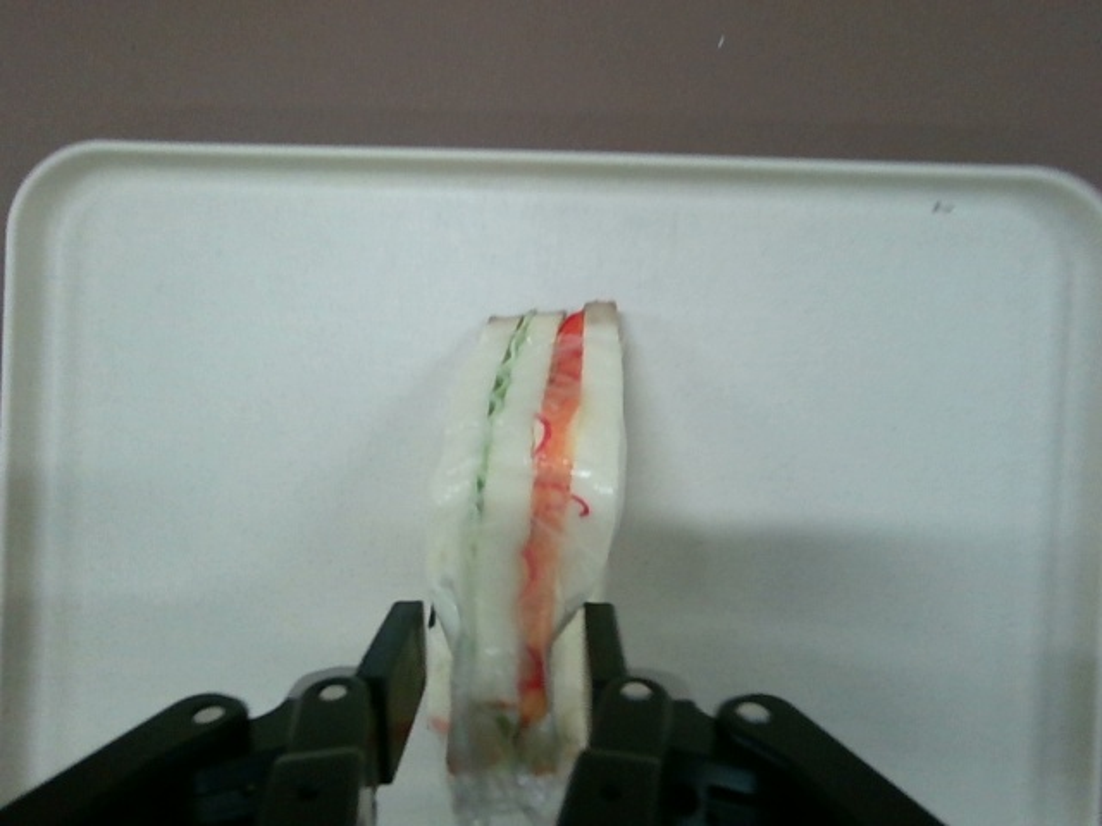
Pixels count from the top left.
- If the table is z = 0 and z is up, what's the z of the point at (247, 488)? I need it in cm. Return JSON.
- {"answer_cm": 0.0}
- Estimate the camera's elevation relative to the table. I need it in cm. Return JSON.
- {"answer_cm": 23.4}
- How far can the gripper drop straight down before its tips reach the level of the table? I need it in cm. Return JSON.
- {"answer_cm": 7.1}
